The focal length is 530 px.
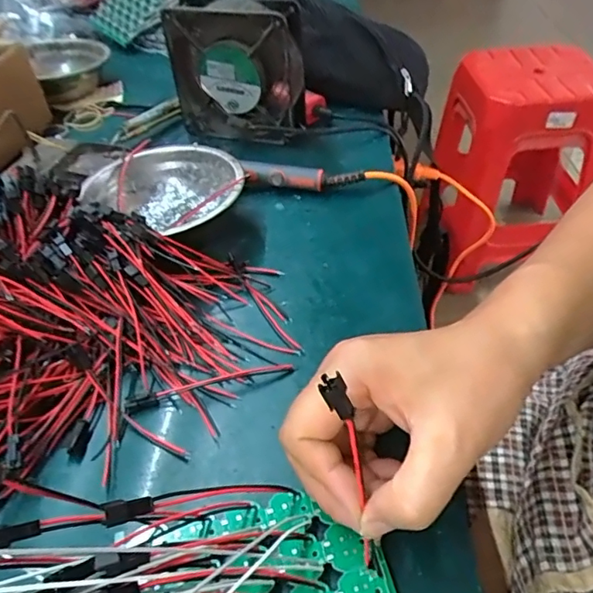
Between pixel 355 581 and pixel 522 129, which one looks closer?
pixel 355 581

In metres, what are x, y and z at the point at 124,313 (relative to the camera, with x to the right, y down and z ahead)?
(-0.107, 0.011, 0.332)

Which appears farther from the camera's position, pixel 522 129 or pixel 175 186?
pixel 522 129

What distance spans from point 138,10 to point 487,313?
69.6 centimetres

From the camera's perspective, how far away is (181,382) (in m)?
0.327

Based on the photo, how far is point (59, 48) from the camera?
2.163 feet

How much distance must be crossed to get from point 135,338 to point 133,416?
4.9 cm

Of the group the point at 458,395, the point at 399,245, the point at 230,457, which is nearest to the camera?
the point at 458,395

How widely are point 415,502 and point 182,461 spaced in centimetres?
13.4

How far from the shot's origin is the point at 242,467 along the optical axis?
11.19 inches

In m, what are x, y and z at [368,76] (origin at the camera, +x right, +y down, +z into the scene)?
(0.075, -0.229, 0.556)

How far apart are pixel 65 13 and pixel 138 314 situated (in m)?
0.598

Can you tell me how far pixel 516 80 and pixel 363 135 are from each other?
0.792m

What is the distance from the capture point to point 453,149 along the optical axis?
1.408m

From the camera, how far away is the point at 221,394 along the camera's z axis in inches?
12.62

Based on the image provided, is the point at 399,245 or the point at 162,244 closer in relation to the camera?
the point at 162,244

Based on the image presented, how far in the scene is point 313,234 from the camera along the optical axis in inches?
16.62

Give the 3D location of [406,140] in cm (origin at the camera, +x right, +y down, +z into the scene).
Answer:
(11.6, -16.3, 56.0)

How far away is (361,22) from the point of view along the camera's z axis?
0.522m

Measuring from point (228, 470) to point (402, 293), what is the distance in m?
0.166

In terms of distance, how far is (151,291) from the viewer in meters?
0.343

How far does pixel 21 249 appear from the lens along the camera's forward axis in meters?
0.340

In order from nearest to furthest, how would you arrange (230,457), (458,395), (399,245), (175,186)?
(458,395) < (230,457) < (399,245) < (175,186)
